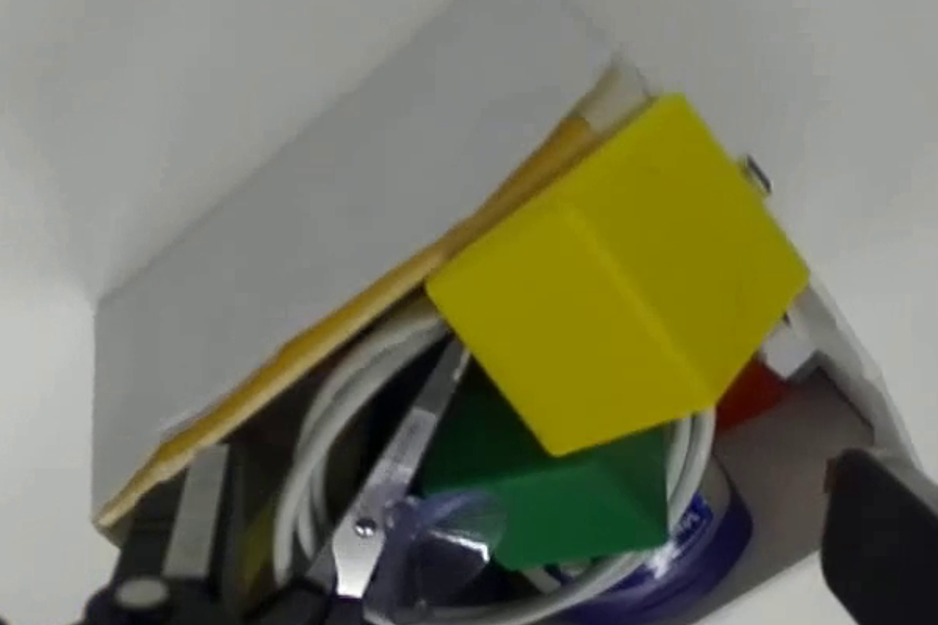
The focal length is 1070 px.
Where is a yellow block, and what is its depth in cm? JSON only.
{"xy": [617, 278], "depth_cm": 20.1}
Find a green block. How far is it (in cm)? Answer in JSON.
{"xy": [562, 498], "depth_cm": 27.6}
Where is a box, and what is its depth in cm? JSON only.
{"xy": [335, 223], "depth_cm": 28.0}
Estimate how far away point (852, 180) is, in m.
0.37
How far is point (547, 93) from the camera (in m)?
0.24
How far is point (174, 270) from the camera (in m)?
0.33
